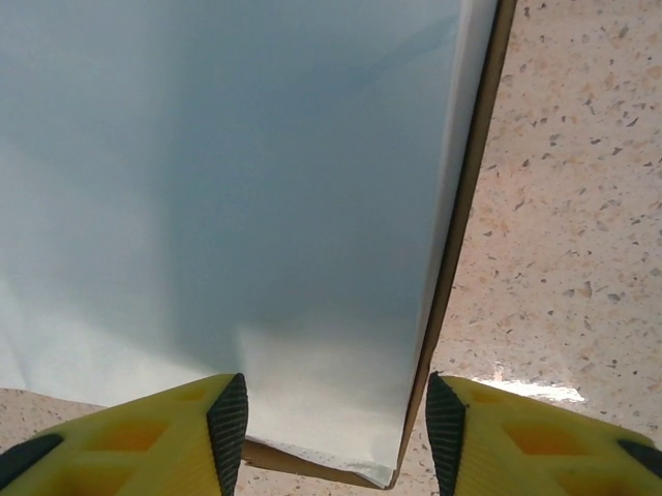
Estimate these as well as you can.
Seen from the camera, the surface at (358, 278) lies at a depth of 8.7 cm.
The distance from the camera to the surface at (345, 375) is 9.5 cm.
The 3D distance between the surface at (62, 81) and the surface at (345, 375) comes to 9.2 cm.
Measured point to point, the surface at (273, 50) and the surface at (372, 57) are 1.9 cm apart.
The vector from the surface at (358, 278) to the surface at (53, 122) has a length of 7.7 cm.
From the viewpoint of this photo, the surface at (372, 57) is 7.4 cm away.
